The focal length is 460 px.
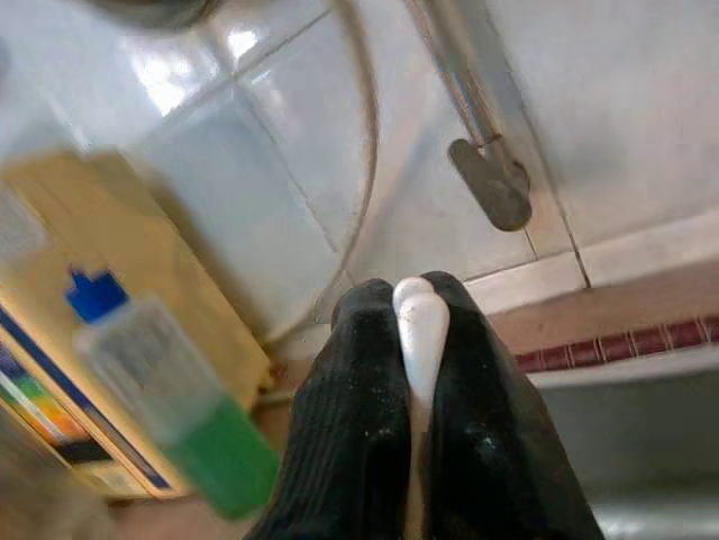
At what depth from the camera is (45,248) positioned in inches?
11.78

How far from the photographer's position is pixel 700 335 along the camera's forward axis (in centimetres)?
26.5

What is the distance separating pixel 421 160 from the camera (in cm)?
33.9

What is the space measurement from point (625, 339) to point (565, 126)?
14.4 cm

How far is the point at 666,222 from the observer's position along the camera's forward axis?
1.010 feet

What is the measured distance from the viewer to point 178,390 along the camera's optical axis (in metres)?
0.288

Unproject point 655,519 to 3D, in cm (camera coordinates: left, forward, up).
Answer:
(-21.0, 31.7, -17.8)

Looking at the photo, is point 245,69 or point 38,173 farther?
point 245,69

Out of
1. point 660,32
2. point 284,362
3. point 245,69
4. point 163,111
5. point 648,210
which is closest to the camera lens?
point 660,32

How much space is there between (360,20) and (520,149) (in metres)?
0.141

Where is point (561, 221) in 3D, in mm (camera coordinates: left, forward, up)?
(-149, 330, 33)

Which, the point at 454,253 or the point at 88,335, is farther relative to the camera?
the point at 454,253

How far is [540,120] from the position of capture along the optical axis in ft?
0.991

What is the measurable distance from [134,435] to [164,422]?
0.052m

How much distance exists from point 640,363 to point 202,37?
38.7 cm

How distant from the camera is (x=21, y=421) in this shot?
1.170ft

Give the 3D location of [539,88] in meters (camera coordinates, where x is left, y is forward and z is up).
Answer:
(-0.119, 0.293, 0.116)

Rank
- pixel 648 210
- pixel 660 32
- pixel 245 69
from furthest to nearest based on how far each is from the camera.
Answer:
pixel 245 69
pixel 648 210
pixel 660 32

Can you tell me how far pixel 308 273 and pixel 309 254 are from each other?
20 mm

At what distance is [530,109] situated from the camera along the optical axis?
0.300 meters

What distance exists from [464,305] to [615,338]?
0.889ft

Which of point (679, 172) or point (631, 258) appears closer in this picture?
point (679, 172)

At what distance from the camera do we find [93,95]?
16.17 inches
